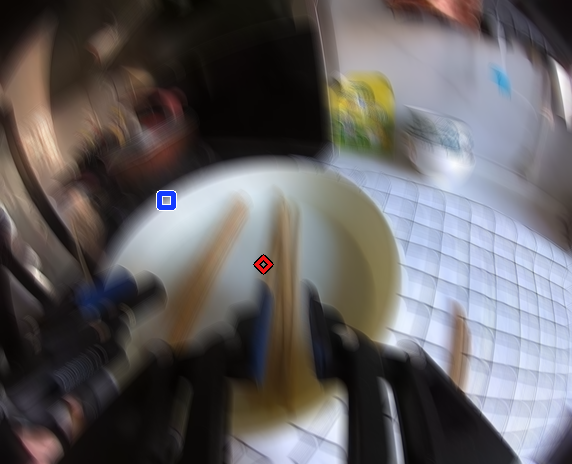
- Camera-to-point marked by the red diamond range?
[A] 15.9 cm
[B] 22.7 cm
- [B] 22.7 cm
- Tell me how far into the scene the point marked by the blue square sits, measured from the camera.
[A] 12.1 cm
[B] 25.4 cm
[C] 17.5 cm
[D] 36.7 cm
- [B] 25.4 cm
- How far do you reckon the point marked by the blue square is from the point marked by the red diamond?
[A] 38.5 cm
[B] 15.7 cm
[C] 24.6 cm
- [B] 15.7 cm
